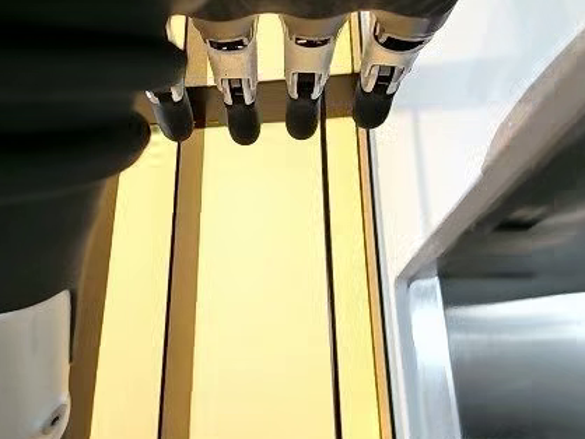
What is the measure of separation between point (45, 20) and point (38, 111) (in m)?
0.01

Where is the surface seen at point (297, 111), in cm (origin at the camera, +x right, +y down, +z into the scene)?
(0.1, -4.2, 17.9)

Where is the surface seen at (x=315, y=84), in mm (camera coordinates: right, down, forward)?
(8, -48, 166)

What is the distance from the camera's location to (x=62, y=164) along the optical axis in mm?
58

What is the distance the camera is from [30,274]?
6.2 cm

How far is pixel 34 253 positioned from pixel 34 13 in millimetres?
32

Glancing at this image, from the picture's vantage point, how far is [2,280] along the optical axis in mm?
60

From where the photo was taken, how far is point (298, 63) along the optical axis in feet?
0.51

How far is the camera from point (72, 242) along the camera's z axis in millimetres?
65

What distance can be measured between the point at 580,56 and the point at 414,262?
312mm

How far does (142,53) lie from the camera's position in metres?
0.06

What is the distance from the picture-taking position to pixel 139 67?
2.43 inches

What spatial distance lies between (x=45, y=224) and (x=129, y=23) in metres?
0.03

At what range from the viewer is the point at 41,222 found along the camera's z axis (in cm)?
6.0

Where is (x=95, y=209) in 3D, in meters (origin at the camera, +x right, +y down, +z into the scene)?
(-0.031, -0.002, 0.068)

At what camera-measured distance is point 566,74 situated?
0.21 metres
